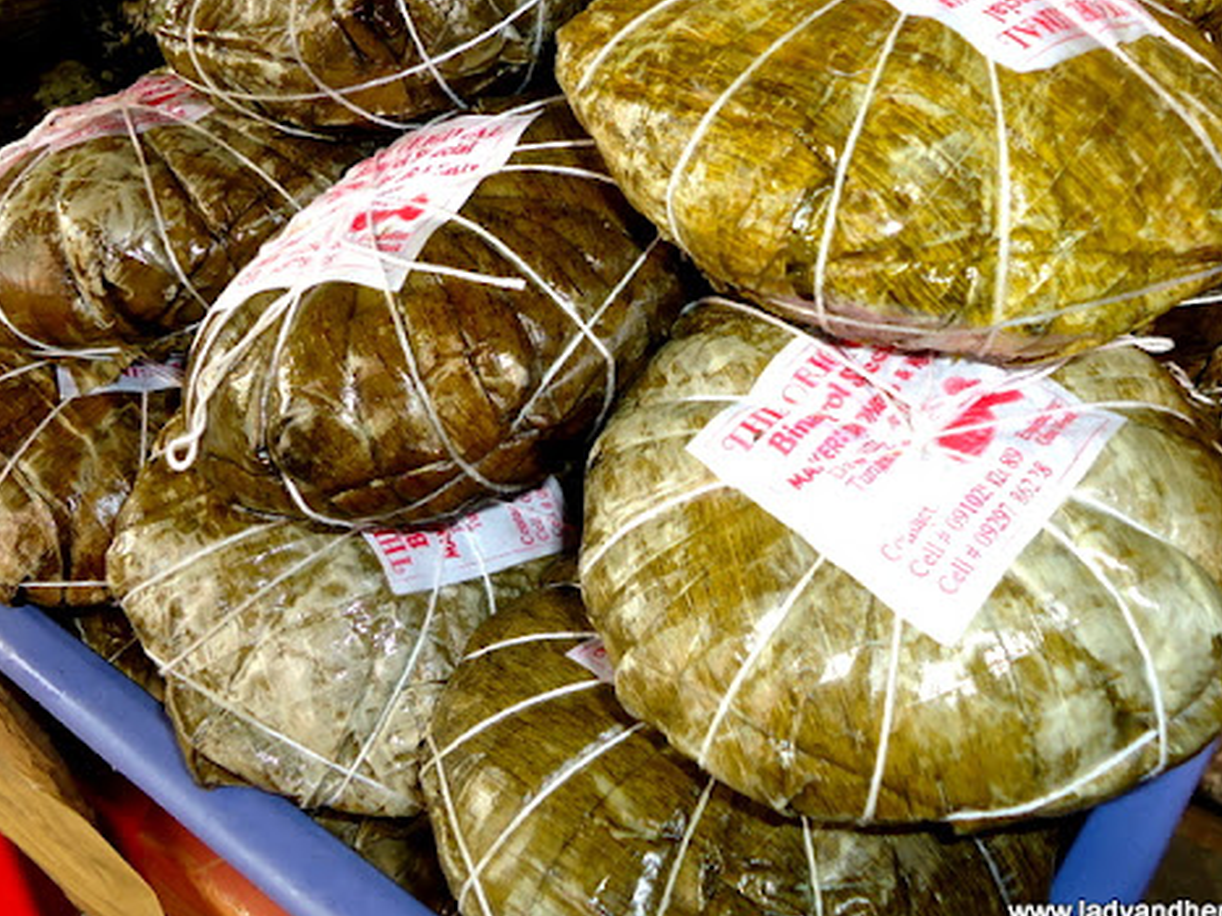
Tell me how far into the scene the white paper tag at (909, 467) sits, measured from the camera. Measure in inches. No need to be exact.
around 16 in
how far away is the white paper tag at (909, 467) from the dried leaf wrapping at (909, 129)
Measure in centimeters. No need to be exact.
around 9 cm
